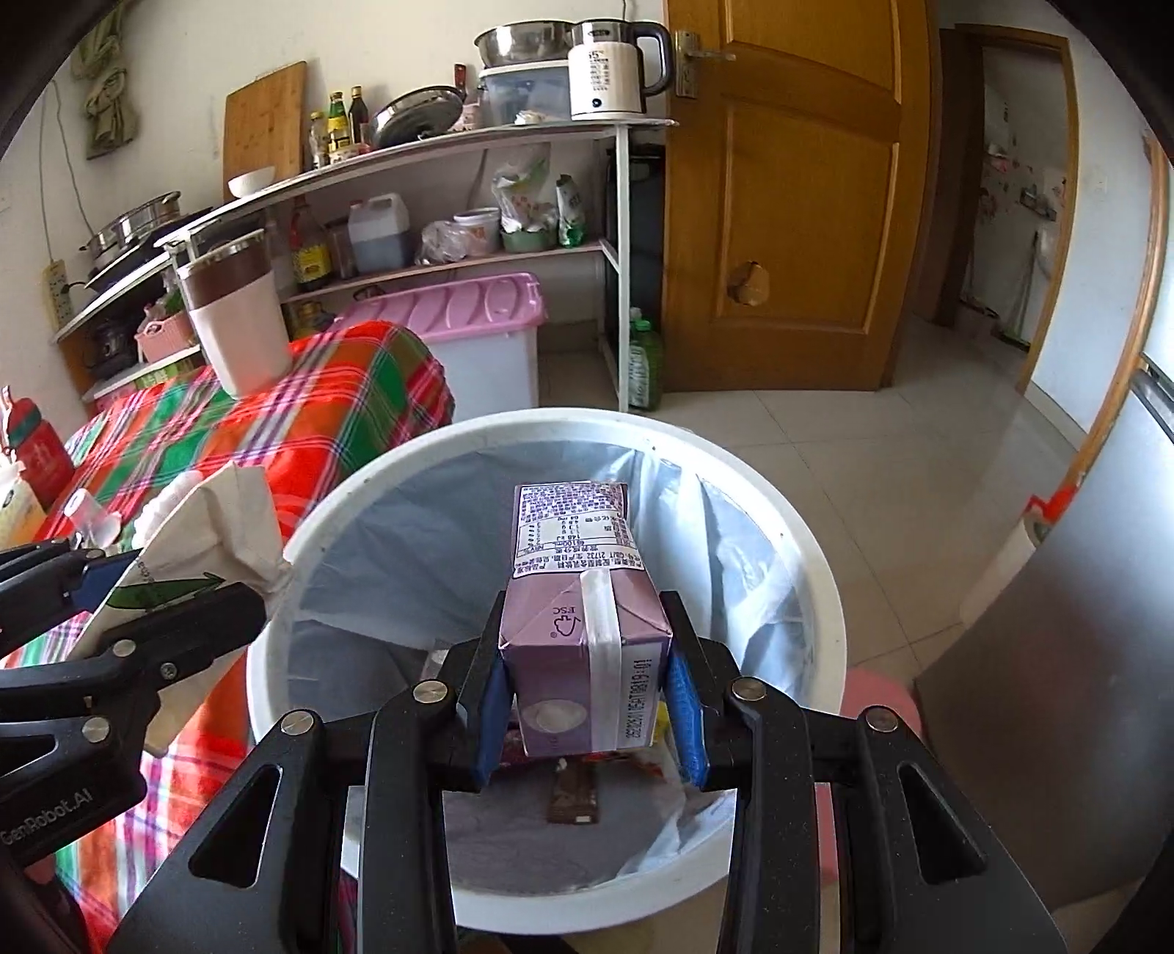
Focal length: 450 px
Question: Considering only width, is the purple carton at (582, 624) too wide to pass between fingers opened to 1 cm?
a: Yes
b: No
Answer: a: Yes

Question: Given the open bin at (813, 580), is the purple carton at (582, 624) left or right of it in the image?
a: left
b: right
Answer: a: left

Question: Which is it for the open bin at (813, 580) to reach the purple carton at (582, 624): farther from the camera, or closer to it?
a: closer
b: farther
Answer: a: closer

